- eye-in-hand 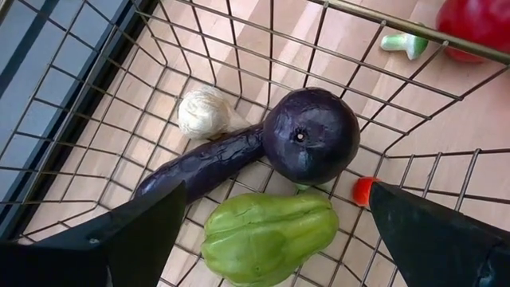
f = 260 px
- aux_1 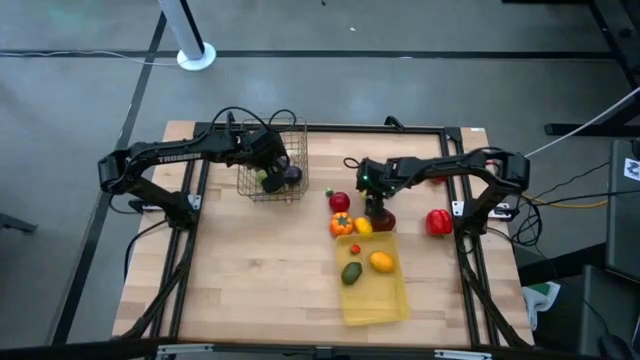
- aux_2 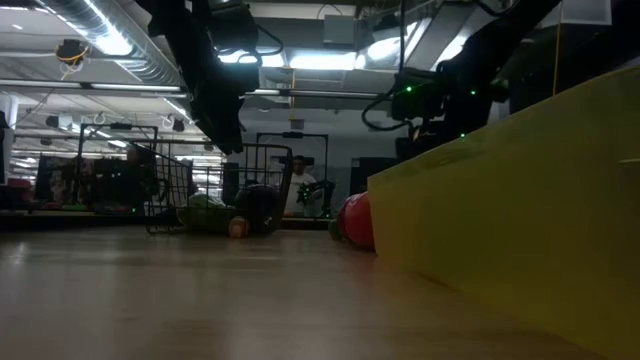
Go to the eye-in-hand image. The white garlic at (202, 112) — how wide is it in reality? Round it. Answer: About 0.05 m, judging by the image.
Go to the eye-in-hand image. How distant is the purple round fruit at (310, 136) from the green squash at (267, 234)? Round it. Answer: Roughly 0.07 m in a straight line.
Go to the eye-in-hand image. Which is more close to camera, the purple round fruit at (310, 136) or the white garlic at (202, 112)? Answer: Going with the purple round fruit.
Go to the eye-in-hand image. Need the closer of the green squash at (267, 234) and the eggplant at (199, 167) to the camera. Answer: Going with the green squash.
